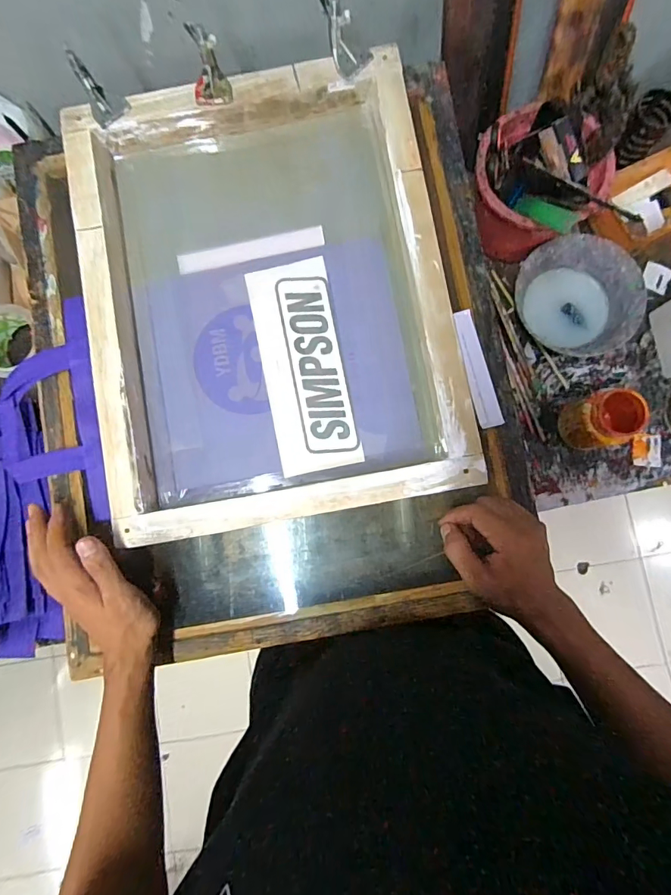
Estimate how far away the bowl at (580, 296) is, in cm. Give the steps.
Edge pixels: (514, 295), (647, 295)
True size ≈ 17.5 cm
Apparent size = 647 − 514 = 133 px
Focal length ≈ 440 px
Distance = focal length × true size / apparent size = 440 × 17.5 / 133 = 57.9 cm
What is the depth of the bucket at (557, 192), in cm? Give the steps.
Edge pixels: (475, 199), (614, 153)
True size ≈ 17.8 cm
Apparent size = √((614 − 475)² + (199 − 153)²) = 146 px
Distance = focal length × true size / apparent size = 440 × 17.8 / 146 = 53.6 cm
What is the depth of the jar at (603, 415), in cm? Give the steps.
Edge pixels: (557, 423), (649, 415)
True size ≈ 11.5 cm
Apparent size = √((649 − 557)² + (423 − 415)²) = 92 px
Distance = focal length × true size / apparent size = 440 × 11.5 / 92 = 55.0 cm
